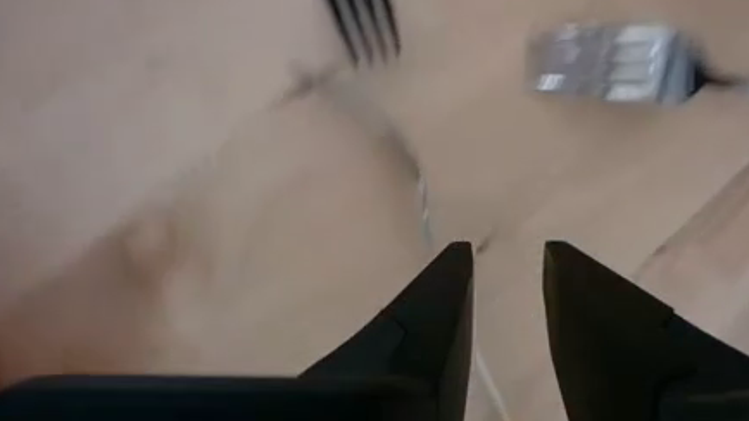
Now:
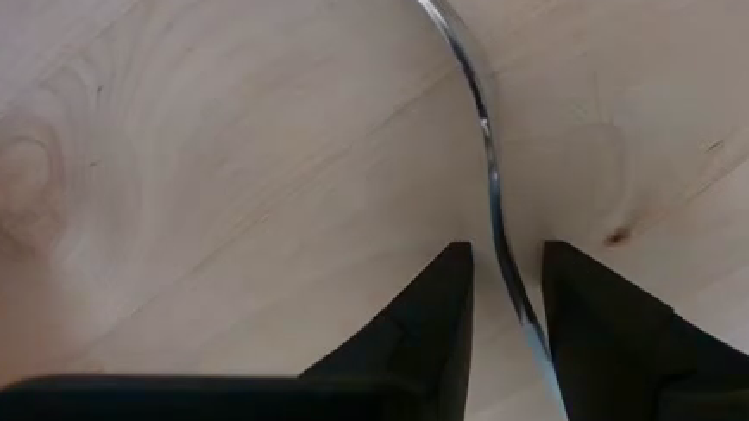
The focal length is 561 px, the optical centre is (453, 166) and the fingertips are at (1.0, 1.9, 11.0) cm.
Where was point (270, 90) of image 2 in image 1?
[299, 188]
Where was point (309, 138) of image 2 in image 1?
[321, 213]
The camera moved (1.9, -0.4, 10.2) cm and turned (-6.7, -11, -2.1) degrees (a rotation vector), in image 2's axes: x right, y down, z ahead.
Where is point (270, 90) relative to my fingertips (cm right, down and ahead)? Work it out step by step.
In image 1: (299, 188)
Lens distortion: small
Corrected for the turn = (299, 188) rotated by (6.7, 11, 2.1) degrees = (411, 119)
Disparity in x = 411 - 270 = 141 px
Pixels from centre = 411 - 453 = -42 px
Depth = (focal length * move right - pixels from centre * move ahead) / disparity = (561 * 1.9 - (-42) * 10.2) / 141 = (1065.9 - (-428.4)) / 141 = 1494.3 / 141 = 10.6 cm
Right of the camera = (x - centre x) * depth / focal length = (270 - 453) * 10.6 / 561 = -3.5 cm
Down from the camera = (y - centre y) * depth / focal length = (90 - 166) * 10.6 / 561 = -1.4 cm
Offset = (right, down, depth) - fingertips = (-3.5, -1.4, 10.6) - (1.0, 1.9, 11.0) = (-4.5, -3.3, -0.4) cm
Between the fingers? no
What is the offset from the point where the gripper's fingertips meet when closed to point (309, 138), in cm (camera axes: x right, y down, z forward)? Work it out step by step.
In image 1: (321, 213)
Lens distortion: small
Corrected for the turn = (321, 213) rotated by (6.7, 11, 2.1) degrees = (431, 144)
Disparity in x = 431 - 309 = 122 px
Pixels from centre = 431 - 453 = -22 px
Depth = (focal length * move right - pixels from centre * move ahead) / disparity = (561 * 1.9 - (-22) * 10.2) / 122 = (1065.9 - (-224.4)) / 122 = 1290.3 / 122 = 10.6 cm
Right of the camera = (x - centre x) * depth / focal length = (309 - 453) * 10.6 / 561 = -2.7 cm
Down from the camera = (y - centre y) * depth / focal length = (138 - 166) * 10.6 / 561 = -0.5 cm
Offset = (right, down, depth) - fingertips = (-2.7, -0.5, 10.6) - (1.0, 1.9, 11.0) = (-3.7, -2.4, -0.4) cm
Between the fingers? no
